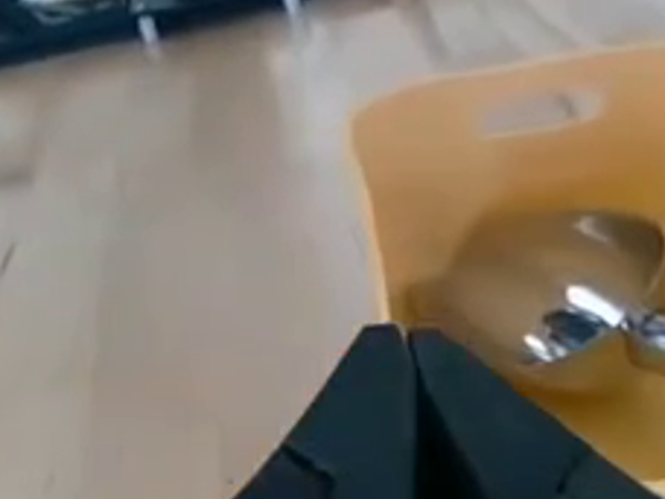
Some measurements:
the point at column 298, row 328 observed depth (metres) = 0.369
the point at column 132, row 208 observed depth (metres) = 0.475
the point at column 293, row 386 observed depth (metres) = 0.340
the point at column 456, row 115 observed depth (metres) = 0.342
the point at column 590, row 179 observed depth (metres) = 0.357
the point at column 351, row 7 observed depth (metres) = 0.660
